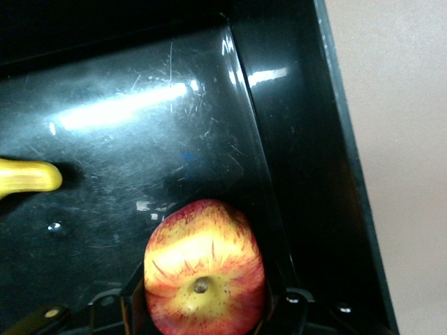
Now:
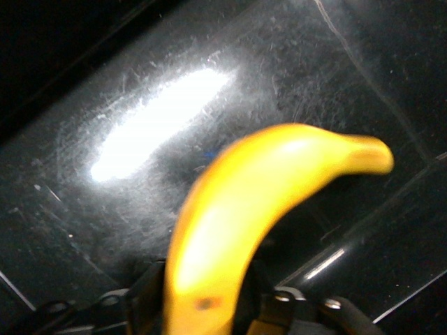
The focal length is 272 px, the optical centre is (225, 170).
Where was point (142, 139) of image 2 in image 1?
out of view
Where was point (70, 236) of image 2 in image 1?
out of view
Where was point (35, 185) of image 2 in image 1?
out of view
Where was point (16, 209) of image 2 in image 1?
out of view
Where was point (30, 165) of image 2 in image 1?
out of view
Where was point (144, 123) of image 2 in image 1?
out of view
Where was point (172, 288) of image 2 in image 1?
moved
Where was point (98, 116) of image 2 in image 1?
out of view
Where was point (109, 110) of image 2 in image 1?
out of view
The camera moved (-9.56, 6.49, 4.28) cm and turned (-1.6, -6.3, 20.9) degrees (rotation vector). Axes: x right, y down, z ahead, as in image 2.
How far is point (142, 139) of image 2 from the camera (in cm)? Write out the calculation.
Match in image 1: out of view, so can't triangulate
Estimated depth ≈ 14.4 cm
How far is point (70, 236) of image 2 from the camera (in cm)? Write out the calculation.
Match in image 1: out of view, so can't triangulate
Estimated depth ≈ 14.8 cm
